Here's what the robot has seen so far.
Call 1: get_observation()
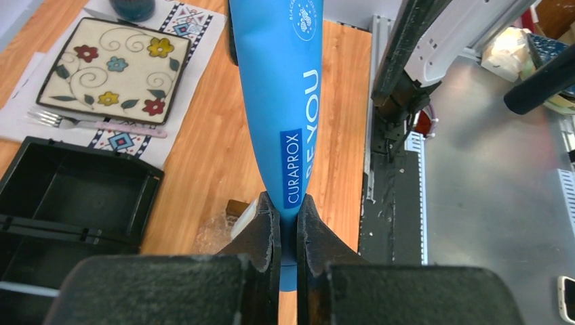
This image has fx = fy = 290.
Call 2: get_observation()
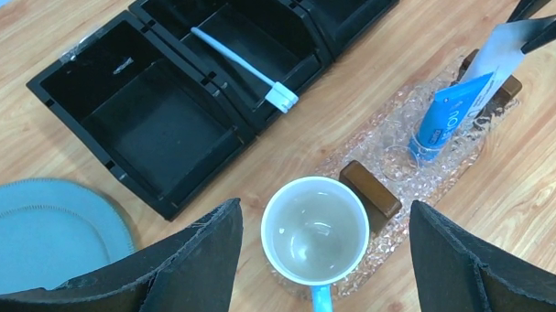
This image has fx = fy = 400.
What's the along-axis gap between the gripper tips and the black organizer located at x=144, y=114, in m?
I'd say 0.24 meters.
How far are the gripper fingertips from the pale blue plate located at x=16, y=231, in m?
Around 0.39 meters to the pale blue plate located at x=16, y=231.
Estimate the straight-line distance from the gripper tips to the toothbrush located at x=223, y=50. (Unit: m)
approx 0.34 meters
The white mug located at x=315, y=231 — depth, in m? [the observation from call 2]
I'd estimate 0.39 meters.
